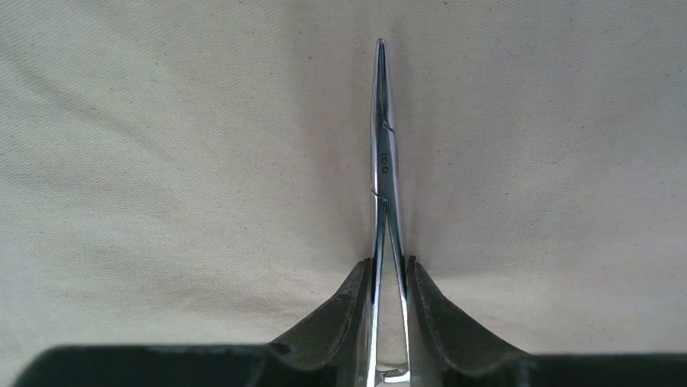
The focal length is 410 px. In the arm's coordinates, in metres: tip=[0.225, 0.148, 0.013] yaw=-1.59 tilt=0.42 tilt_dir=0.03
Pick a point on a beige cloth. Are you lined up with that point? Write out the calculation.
Beige cloth: at (593, 112)
Where the gripper would land: (389, 270)
Error right in the picture ≈ 0.063 m
Error up in the picture ≈ 0.058 m
Picture right, in the arm's axes = (cos(yaw), sin(yaw)) = (cos(-1.59), sin(-1.59)) = (-0.019, -1.000)
Picture up, in the arm's axes = (-sin(yaw), cos(yaw)) = (1.000, -0.019)
Move = error right · picture right + error up · picture up = 0.063 · (-0.019, -1.000) + 0.058 · (1.000, -0.019) = (0.057, -0.064) m
Goal = tip + move = (0.225, 0.148) + (0.057, -0.064) = (0.282, 0.084) m
Length of the move = √(0.057² + (-0.064)²) = 0.086 m
Lined up (within 0.02 m)? 0.086 ≥ 0.02, so no
